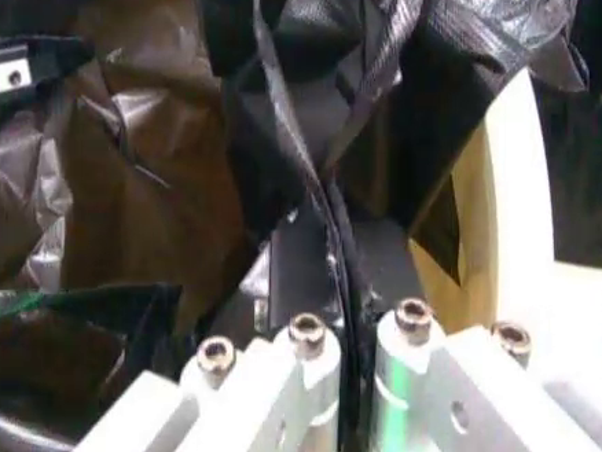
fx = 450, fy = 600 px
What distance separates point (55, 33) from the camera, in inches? 8.8 in.
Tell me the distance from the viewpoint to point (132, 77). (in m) 0.247 m.
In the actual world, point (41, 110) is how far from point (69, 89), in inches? 0.7 in.
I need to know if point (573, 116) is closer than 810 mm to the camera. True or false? True.
